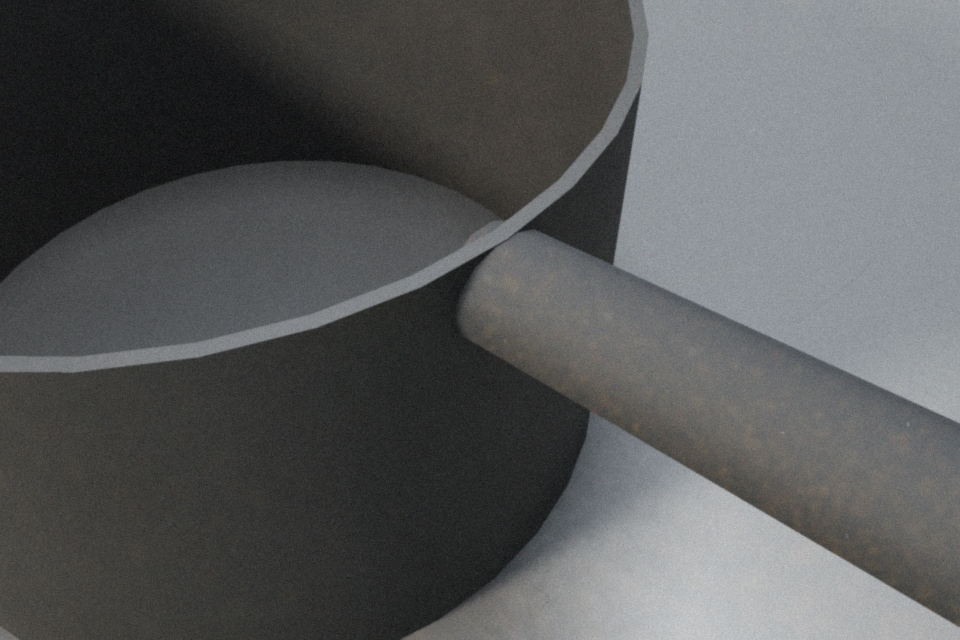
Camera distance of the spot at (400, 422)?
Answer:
17.5 centimetres
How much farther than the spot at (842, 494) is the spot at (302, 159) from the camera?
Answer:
23.7 centimetres
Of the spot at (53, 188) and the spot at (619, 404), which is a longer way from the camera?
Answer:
The spot at (53, 188)
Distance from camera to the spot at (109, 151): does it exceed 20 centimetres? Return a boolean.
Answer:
True
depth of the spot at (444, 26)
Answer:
30.0 centimetres
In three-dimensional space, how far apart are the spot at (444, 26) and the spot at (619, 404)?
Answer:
19.1 centimetres
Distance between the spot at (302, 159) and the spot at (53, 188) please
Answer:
8.3 centimetres
